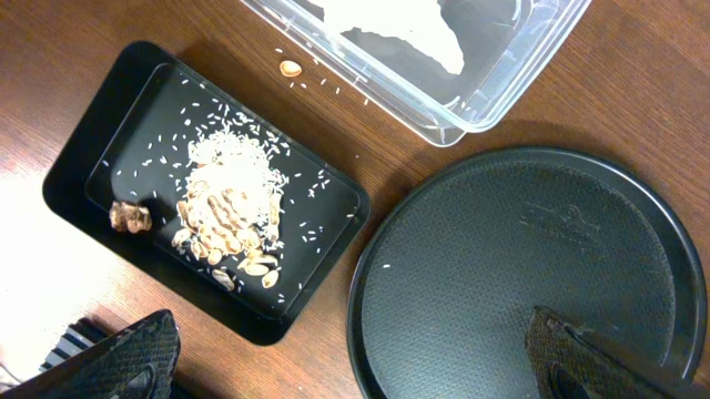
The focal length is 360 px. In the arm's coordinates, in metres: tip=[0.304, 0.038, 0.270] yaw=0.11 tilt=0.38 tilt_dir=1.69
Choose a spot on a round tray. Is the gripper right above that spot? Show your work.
Round tray: at (534, 227)
Spot straight below the gripper: (355, 212)
Error right in the picture: about 0.188 m
Error up in the picture: about -0.015 m
Picture right, in the arm's axes = (cos(yaw), sin(yaw)) = (cos(0.11), sin(0.11)) = (0.994, 0.110)
Picture up, in the arm's axes = (-sin(yaw), cos(yaw)) = (-0.110, 0.994)
Move = error right * picture right + error up * picture up = 0.188 * (0.994, 0.110) + (-0.015) * (-0.110, 0.994) = (0.189, 0.006) m
New position = tip + move = (0.304, 0.038) + (0.189, 0.006) = (0.493, 0.044) m
Distance to move = sqrt(0.189^2 + 0.006^2) = 0.189 m
Lined up (within 0.02 m)? 0.189 >= 0.02, so no
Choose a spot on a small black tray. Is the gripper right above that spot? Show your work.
Small black tray: at (151, 87)
Spot straight below the gripper: (355, 212)
Error right in the picture: about -0.209 m
Error up in the picture: about 0.126 m
Picture right, in the arm's axes = (cos(yaw), sin(yaw)) = (cos(0.11), sin(0.11)) = (0.994, 0.110)
Picture up, in the arm's axes = (-sin(yaw), cos(yaw)) = (-0.110, 0.994)
Move = error right * picture right + error up * picture up = -0.209 * (0.994, 0.110) + 0.126 * (-0.110, 0.994) = (-0.222, 0.102) m
New position = tip + move = (0.304, 0.038) + (-0.222, 0.102) = (0.082, 0.140) m
Distance to move = sqrt((-0.222)^2 + 0.102^2) = 0.244 m
Lined up (within 0.02 m)? 0.244 >= 0.02, so no
